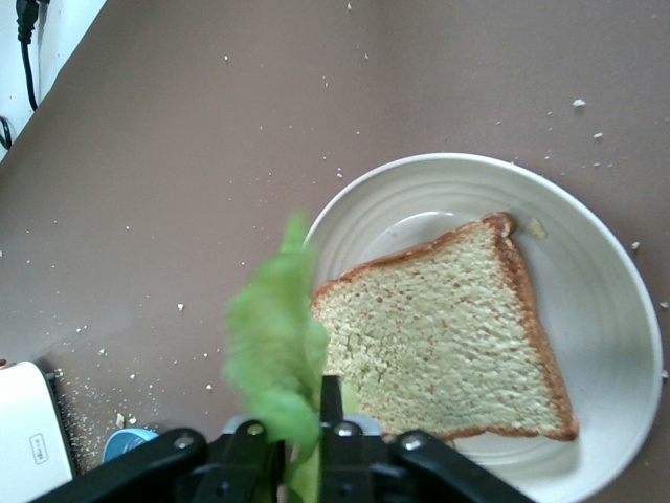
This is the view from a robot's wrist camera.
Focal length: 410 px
Q1. If you measured straight from point [491, 127] to point [512, 387] with a ruler, what would you get?
A1. 5.3 in

Q2. Measure point [555, 394] to point [296, 200], straight line.
A2. 7.8 in

Q3. How far is point [241, 156] from point [131, 235]?
A3. 7.2 in

Q4. Figure out whether point [131, 235] or point [512, 387] is nearer the camera.
A4. Point [512, 387]

Q5. What's the distance to point [491, 127] from the camera position?
A5. 8.5 in

Q6. What's the extra depth of point [45, 483] beyond point [555, 394]?
A6. 13.5 in

Q7. Check whether the distance from the camera to point [241, 156] exceeds 20 in. Reply YES or NO.
A7. NO

Q8. distance from camera to point [296, 200]?
A8. 11.6 in

